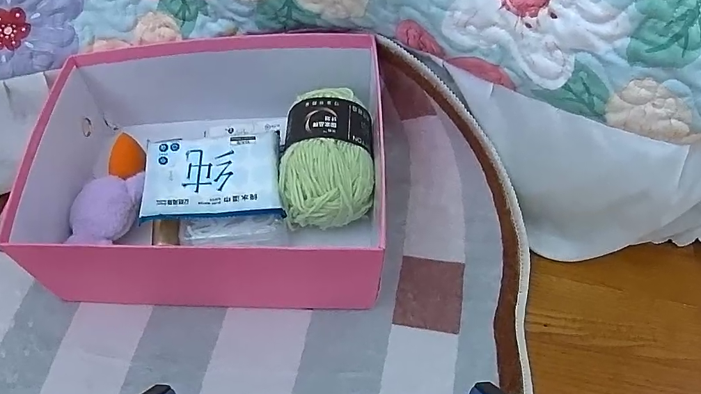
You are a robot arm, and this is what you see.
In standard image pixel coordinates, would the check x(the green yarn ball) < x(the orange sponge) pass?
no
Which of the two gets the larger horizontal pixel coordinate, the green yarn ball or the orange sponge?
the green yarn ball
For the purple plush toy to have a smaller x coordinate than the blue-and-white wipes packet seen at (210, 178), which way must the x-axis increase across the image: right or left?
right
To crop this photo so the blue-and-white wipes packet seen at (210, 178) stays in but the purple plush toy is cut off, which side should I trim from, right or left?
left
